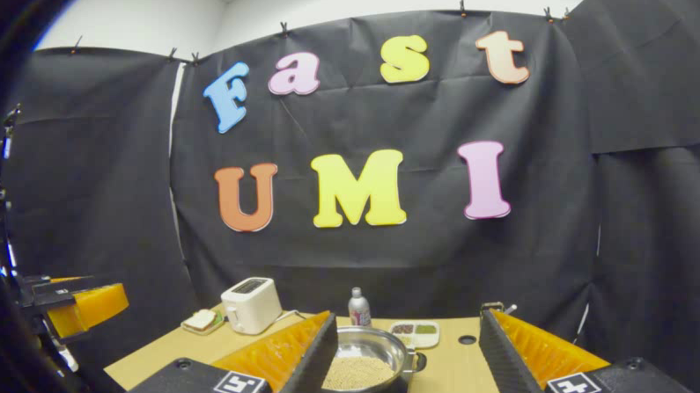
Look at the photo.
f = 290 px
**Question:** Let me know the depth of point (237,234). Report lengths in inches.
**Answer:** 47.0

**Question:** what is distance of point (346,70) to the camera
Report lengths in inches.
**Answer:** 44.2

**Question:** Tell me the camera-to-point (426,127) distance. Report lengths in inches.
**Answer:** 40.1

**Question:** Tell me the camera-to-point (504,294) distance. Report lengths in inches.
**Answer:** 34.6

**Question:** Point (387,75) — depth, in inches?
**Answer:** 42.4

